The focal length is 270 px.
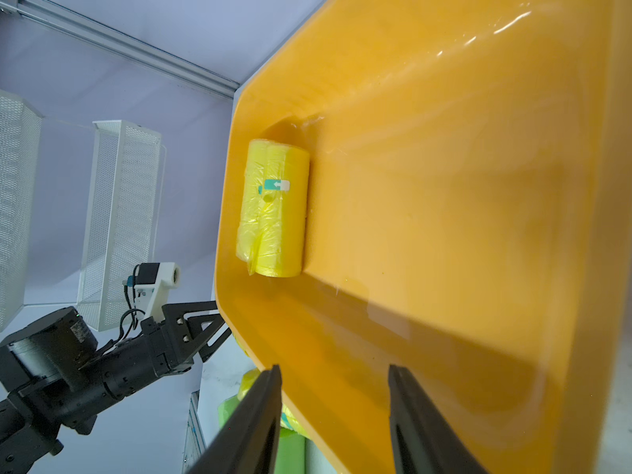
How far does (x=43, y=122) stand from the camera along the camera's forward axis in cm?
49.3

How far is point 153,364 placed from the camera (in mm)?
324

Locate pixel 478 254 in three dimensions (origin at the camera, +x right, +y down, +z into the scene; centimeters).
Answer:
(9.5, 0.9, 14.9)

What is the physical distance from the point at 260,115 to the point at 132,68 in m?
0.419

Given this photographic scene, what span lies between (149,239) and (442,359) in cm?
53.8

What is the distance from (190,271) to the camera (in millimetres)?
670

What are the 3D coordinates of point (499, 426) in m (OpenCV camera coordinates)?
(0.096, 0.091, 0.134)

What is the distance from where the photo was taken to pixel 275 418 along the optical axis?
3.56 inches

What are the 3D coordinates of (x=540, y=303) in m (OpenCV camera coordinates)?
(0.109, 0.030, 0.123)

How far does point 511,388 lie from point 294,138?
1.042ft

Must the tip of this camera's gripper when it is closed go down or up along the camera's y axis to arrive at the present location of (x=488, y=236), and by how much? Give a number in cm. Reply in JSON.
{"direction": "up", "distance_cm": 5.0}

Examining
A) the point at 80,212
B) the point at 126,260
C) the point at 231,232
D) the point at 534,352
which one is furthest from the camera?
the point at 80,212

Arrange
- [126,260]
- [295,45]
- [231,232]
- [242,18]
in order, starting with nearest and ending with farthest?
1. [295,45]
2. [231,232]
3. [242,18]
4. [126,260]

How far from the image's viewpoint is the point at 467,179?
6.20 inches

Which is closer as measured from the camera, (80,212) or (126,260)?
(126,260)

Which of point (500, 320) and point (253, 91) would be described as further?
point (253, 91)

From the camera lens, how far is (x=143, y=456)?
673 millimetres

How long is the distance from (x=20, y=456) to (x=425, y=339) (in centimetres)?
40.8

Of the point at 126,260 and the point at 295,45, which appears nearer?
the point at 295,45

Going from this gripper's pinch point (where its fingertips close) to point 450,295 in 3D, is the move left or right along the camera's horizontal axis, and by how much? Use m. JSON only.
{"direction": "right", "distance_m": 0.078}

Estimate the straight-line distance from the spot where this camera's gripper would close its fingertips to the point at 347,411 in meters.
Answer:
0.082

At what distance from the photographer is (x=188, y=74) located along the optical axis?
1.952ft

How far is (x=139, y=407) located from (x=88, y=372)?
0.431 meters

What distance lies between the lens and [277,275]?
281mm

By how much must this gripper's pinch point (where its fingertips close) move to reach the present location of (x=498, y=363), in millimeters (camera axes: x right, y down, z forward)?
(90, 14, 40)

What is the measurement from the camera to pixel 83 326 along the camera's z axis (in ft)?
1.082
